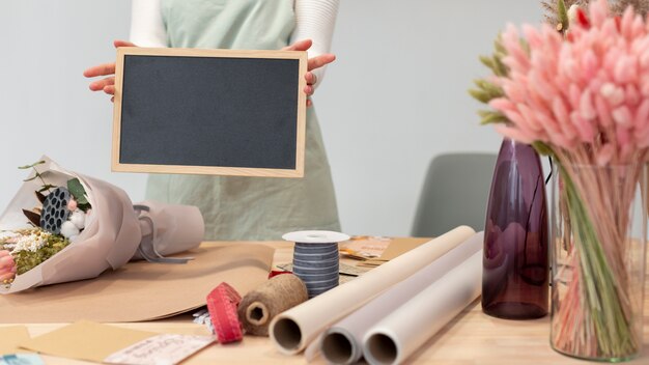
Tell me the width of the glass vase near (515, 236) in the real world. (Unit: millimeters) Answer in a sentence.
Measured across, the glass vase near (515, 236) comes to 104 millimeters.
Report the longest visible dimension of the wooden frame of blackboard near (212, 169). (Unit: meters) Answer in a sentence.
The object referred to as the wooden frame of blackboard near (212, 169) is roughly 0.360 meters long.
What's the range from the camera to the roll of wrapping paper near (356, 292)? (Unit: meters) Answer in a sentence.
The camera sees the roll of wrapping paper near (356, 292) at a depth of 1.712 meters.
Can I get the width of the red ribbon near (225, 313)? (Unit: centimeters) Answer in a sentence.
The physical width of the red ribbon near (225, 313) comes out to 4.0 centimeters.
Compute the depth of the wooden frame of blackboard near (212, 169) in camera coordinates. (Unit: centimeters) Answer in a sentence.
From where the picture was taken, the wooden frame of blackboard near (212, 169) is about 210.6 centimeters away.
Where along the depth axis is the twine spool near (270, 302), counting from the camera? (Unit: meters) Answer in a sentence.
In this image, the depth of the twine spool near (270, 302) is roughly 1.692 meters.
